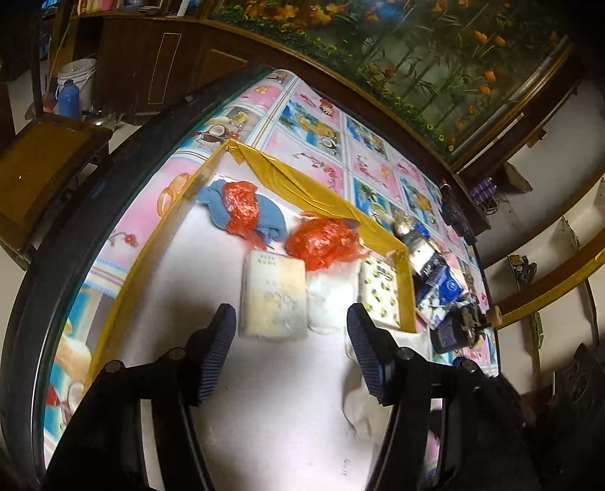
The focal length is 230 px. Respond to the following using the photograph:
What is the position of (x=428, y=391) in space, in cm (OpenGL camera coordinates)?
(4.2, -4.3, -5.2)

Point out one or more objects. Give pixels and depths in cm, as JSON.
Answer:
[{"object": "patterned tissue pack", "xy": [379, 294], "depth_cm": 21.3}, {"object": "cream tissue pack", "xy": [272, 298], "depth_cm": 16.3}, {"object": "red bag", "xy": [324, 245], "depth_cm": 19.1}]

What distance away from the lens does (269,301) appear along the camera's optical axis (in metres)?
0.16

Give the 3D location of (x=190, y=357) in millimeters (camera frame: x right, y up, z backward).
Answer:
(-35, -38, -71)

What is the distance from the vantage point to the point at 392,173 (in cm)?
46.9

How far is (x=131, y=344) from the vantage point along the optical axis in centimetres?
11.4

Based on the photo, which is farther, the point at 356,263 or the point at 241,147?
the point at 356,263

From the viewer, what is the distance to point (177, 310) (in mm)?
140

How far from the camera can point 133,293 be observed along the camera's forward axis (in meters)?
0.11

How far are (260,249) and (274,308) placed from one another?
49 millimetres

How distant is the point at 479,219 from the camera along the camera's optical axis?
4.301 ft

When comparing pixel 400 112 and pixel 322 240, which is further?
pixel 400 112

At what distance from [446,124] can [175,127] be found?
156.7 cm

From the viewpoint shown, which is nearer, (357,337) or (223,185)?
(357,337)

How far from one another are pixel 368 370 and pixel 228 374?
0.329 ft

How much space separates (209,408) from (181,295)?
80 mm

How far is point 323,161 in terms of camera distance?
1.099 ft

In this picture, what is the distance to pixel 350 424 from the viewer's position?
15.6 cm
